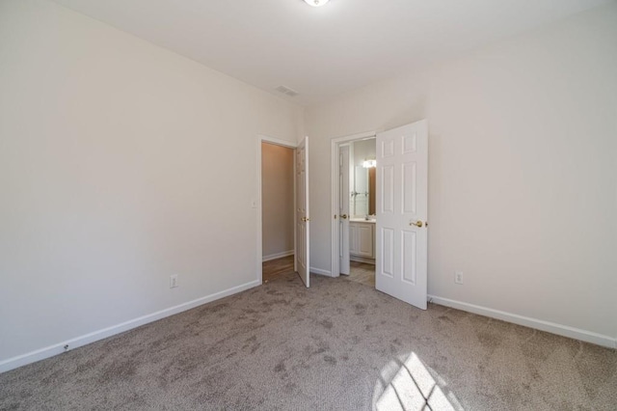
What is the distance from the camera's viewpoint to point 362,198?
550 cm

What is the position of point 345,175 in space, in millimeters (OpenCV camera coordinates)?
(613, -502, 4250)

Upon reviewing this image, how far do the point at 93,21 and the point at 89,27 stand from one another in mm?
75

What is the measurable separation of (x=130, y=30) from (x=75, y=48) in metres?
0.50

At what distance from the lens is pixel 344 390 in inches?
64.7

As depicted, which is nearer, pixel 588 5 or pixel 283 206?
pixel 588 5

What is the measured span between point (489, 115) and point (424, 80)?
0.85m

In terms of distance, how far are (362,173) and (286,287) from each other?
3.05 meters

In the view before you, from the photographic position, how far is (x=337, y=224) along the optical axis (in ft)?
13.3

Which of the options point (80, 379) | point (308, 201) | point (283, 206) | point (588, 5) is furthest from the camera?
point (283, 206)

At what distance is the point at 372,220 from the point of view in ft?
16.6

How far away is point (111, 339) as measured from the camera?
2.27 meters

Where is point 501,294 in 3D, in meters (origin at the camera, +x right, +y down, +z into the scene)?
(1.95, 0.90, 2.60)

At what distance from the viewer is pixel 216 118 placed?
10.4 feet

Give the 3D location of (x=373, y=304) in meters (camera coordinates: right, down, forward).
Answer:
(0.76, 1.15, 2.99)

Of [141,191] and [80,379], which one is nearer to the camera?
[80,379]

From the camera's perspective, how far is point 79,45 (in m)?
2.16

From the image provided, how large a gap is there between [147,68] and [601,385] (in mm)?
4417

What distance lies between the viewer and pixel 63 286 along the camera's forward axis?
210cm

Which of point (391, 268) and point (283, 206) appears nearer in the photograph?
point (391, 268)

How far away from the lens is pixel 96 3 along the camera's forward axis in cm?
206

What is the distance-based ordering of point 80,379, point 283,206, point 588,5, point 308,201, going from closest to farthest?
point 80,379
point 588,5
point 308,201
point 283,206

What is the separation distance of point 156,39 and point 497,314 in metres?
4.36
